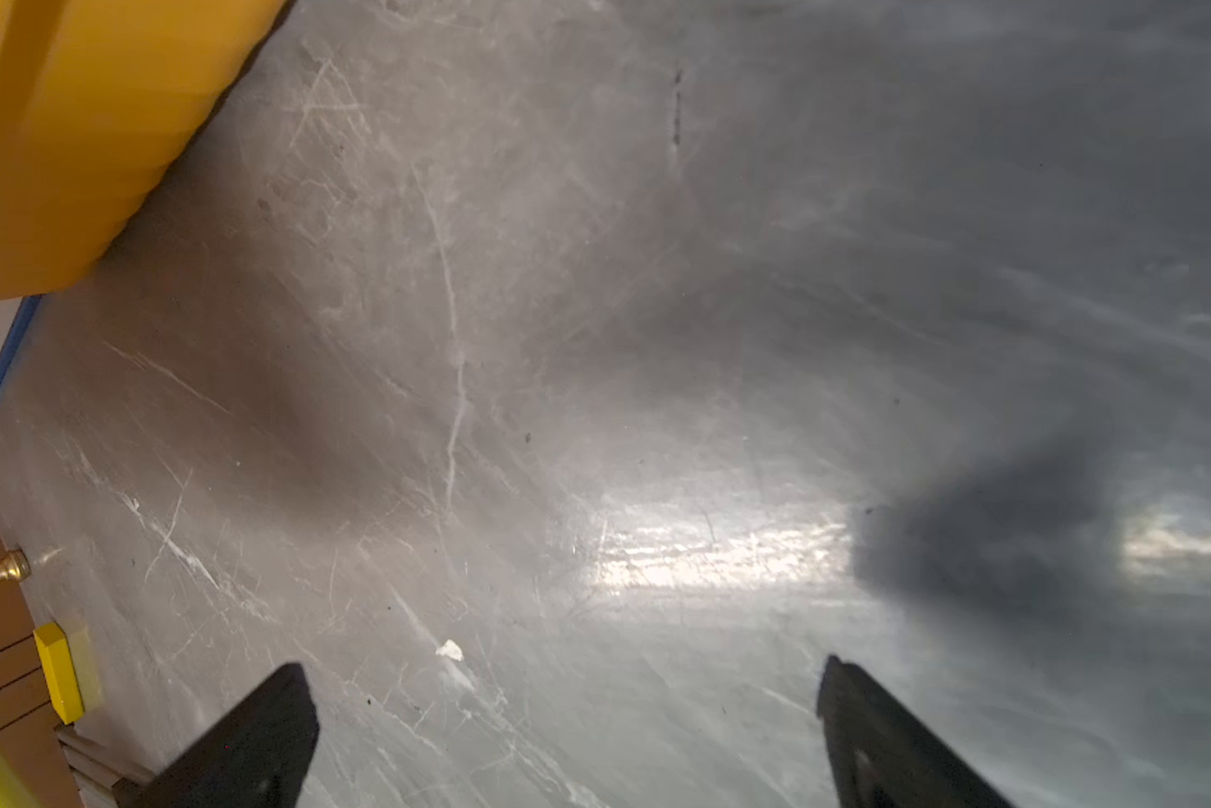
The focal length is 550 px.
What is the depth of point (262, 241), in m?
0.20
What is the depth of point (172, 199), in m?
0.22
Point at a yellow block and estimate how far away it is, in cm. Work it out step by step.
Location: (52, 640)
Endpoints: (46, 624), (73, 722)
Span in pixels = sqrt((73 - 46)^2 + (722 - 624)^2) = 102 px
True span ≈ 9.5 cm
Depth = focal length * true span / span in pixels = 550 * 9.5 / 102 = 51.2 cm
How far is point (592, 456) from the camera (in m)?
0.14
